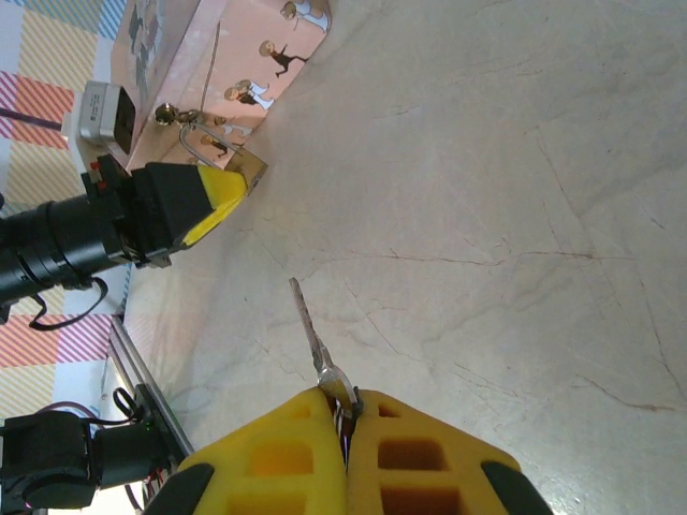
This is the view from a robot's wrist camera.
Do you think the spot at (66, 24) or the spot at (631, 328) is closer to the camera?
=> The spot at (631, 328)
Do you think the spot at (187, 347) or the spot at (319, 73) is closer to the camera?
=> The spot at (319, 73)
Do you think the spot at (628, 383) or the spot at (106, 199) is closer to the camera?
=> The spot at (628, 383)
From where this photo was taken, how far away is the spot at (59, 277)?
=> 286 millimeters
